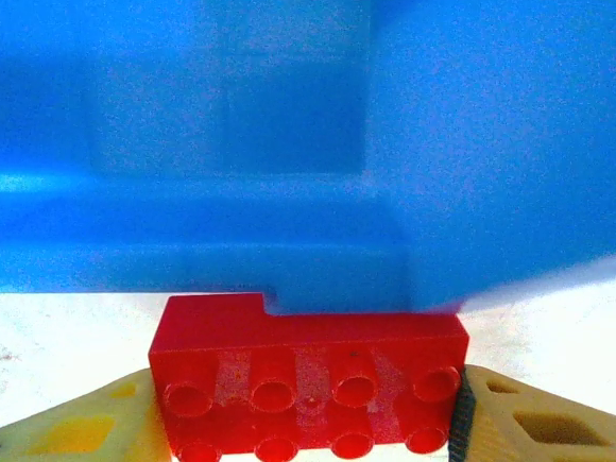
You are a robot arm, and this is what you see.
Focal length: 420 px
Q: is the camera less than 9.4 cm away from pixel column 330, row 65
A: No
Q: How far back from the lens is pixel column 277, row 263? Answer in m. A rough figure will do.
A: Approx. 0.09 m
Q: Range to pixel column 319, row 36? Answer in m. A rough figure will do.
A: Approx. 0.12 m
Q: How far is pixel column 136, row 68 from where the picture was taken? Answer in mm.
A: Approx. 121 mm
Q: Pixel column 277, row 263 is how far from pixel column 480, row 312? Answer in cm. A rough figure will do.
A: Approx. 9 cm
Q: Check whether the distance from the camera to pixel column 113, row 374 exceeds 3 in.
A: Yes
